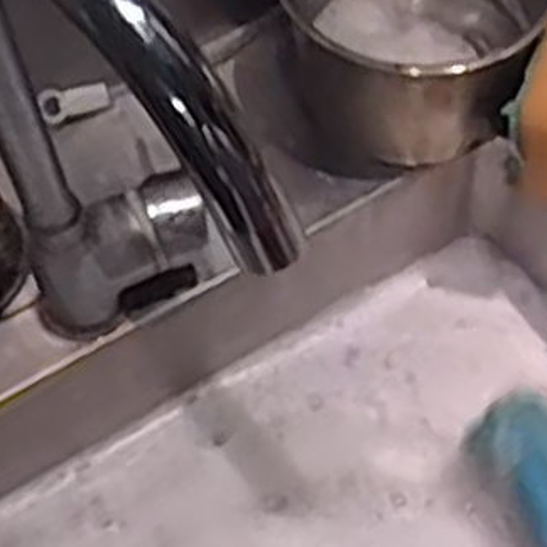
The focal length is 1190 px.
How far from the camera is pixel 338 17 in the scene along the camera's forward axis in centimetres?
69.5

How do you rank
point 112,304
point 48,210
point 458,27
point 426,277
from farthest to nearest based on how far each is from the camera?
point 426,277 > point 458,27 > point 112,304 > point 48,210

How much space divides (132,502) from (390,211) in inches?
8.96

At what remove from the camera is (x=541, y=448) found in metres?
0.61

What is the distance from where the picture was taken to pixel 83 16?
32.3 centimetres

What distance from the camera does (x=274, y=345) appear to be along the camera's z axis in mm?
754

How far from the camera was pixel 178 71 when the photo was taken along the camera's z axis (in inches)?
12.71

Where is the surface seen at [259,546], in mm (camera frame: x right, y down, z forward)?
(-8, 155, 684)

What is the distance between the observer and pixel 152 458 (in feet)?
2.35

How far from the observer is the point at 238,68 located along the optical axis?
0.72 meters

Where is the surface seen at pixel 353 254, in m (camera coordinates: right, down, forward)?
(0.049, -0.012, 0.720)

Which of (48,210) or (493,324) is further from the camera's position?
(493,324)

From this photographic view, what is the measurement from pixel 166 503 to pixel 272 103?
24.4 centimetres

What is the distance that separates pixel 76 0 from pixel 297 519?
1.419ft

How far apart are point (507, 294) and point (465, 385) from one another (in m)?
0.07

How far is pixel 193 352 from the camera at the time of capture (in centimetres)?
72.7

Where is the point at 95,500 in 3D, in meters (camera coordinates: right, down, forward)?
(-0.103, 0.132, 0.706)

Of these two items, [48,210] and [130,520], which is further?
[130,520]

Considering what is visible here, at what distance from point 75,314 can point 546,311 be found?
310mm

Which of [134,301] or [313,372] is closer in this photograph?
[134,301]

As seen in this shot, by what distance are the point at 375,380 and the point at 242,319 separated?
0.09 meters

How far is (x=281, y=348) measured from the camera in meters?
0.75

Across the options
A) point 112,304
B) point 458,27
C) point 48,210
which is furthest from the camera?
point 458,27
